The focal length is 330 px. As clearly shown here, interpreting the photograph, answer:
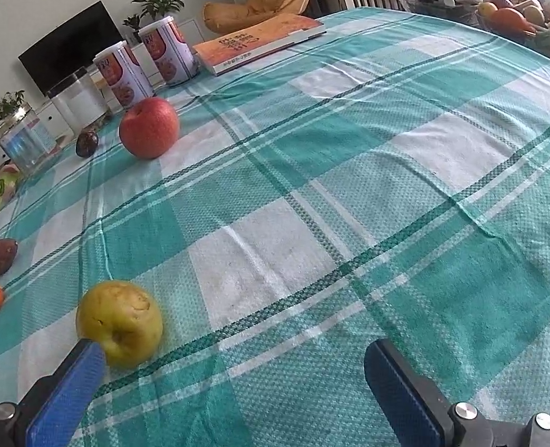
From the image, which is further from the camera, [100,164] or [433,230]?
[100,164]

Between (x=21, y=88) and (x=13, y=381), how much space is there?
120.39 inches

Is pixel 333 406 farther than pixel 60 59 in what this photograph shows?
No

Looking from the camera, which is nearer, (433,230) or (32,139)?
(433,230)

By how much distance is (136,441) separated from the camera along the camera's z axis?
0.422 feet

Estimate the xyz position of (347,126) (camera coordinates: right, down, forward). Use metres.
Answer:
(0.064, -0.084, 0.267)

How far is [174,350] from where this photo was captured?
0.16 m

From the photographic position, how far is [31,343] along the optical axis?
0.20 metres

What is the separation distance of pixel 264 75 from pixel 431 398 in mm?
418

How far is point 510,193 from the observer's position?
0.17 metres

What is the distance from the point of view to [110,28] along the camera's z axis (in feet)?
7.00

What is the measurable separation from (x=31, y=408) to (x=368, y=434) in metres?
0.12

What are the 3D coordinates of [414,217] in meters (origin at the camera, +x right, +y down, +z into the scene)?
(0.085, -0.005, 0.183)

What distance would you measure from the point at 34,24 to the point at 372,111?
10.010 feet

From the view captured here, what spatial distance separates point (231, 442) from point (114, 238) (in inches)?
7.89

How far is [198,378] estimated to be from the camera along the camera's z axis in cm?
15.0

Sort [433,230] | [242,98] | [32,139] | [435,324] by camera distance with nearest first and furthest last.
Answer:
[435,324]
[433,230]
[242,98]
[32,139]

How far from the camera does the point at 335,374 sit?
13.4cm

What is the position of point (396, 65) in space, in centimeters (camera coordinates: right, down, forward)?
(14.7, -18.6, 33.1)

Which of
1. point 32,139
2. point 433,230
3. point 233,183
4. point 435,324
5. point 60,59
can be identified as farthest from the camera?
point 60,59

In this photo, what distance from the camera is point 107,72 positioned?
1.450 ft

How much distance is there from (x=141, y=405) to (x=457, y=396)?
0.516ft

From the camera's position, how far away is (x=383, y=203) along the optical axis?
19.8 cm
